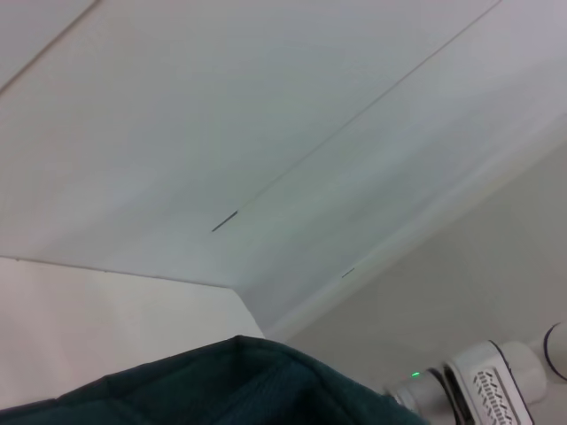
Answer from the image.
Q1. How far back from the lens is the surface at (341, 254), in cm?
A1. 117.2 cm

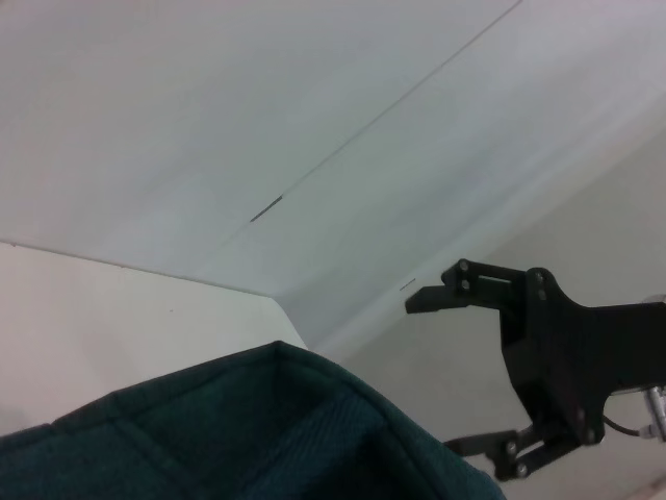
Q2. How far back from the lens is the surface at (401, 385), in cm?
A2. 156.0 cm

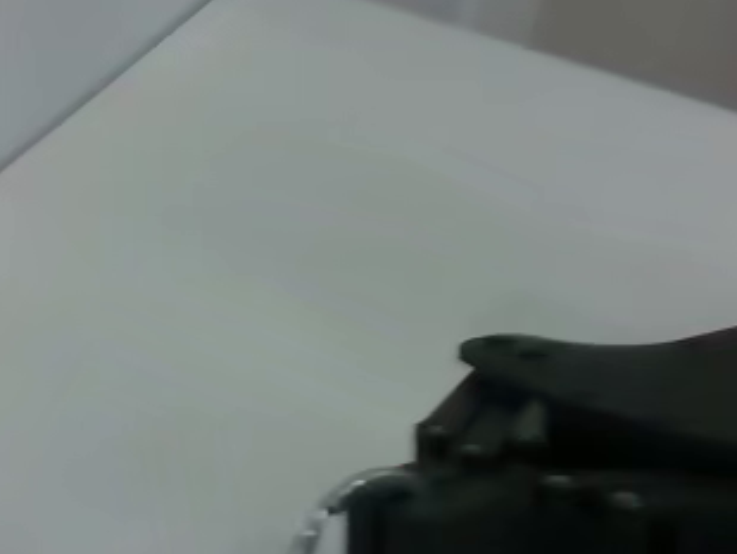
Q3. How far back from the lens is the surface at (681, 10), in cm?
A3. 143.4 cm

